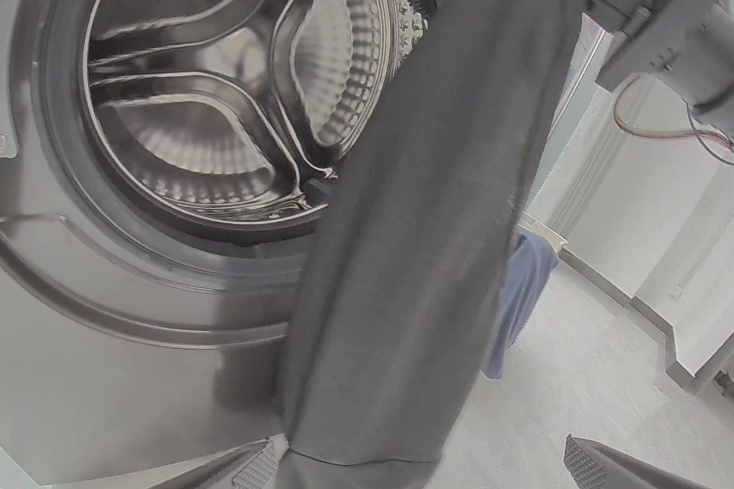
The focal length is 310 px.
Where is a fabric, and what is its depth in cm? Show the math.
Location: (392, 324)
Edges: (325, 214), (505, 265)
Span in pixels = √((505 - 325)² + (265 - 214)²) = 187 px
Real span ≈ 10.9 cm
Distance from the camera = focal length × real span / span in pixels = 310 × 10.9 / 187 = 18.1 cm
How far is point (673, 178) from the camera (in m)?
1.64
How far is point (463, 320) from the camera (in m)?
0.18
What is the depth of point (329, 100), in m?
0.46
